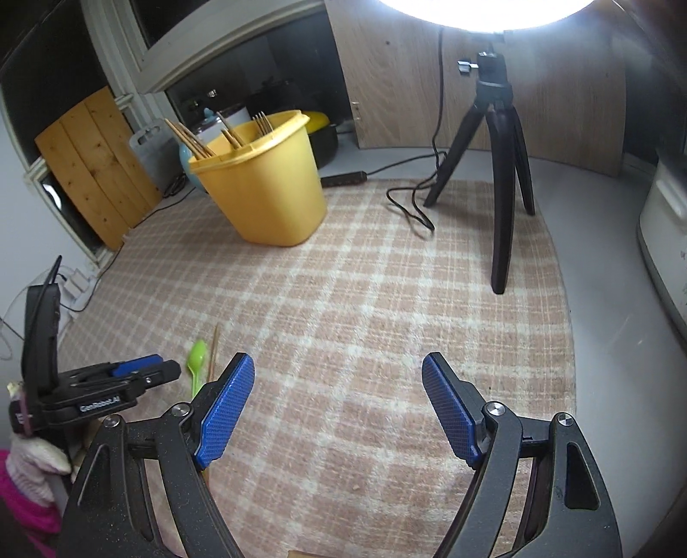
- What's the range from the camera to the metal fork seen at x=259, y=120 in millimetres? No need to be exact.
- 286 millimeters.
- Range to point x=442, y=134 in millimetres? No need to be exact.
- 386 millimeters.
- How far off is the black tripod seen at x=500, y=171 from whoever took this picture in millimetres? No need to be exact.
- 167 millimeters.
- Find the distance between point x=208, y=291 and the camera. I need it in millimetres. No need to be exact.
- 313 millimeters.
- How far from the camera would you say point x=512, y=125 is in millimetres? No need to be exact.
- 146 millimeters.
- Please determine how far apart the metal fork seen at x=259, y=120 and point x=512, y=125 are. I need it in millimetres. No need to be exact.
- 292 millimeters.
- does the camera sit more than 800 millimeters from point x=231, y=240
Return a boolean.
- False
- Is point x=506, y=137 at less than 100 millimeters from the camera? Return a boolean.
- False
